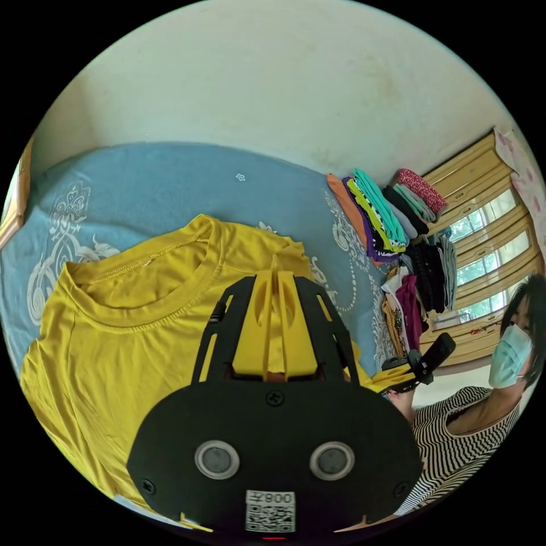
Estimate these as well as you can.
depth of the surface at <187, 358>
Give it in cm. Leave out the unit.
21.5
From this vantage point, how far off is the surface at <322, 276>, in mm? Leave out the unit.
468
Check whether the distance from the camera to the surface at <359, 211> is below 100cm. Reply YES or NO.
YES
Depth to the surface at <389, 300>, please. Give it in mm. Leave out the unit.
626
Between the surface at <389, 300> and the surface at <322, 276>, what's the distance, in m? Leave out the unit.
0.428
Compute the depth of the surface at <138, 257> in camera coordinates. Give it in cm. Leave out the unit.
21.7
